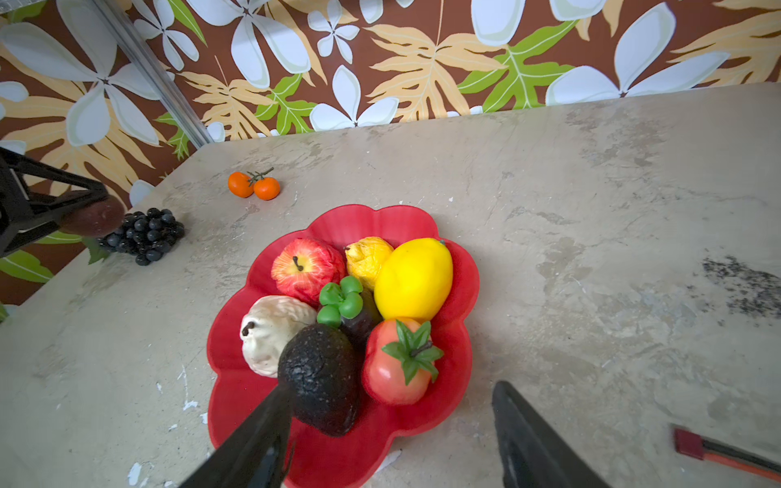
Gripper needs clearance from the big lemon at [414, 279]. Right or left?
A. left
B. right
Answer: A. left
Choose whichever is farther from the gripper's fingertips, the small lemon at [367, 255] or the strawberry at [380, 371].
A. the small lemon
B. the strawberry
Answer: A. the small lemon
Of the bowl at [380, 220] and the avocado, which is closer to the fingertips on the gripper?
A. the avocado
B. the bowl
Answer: A. the avocado
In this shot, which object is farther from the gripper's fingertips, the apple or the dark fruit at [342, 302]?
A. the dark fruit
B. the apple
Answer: B. the apple
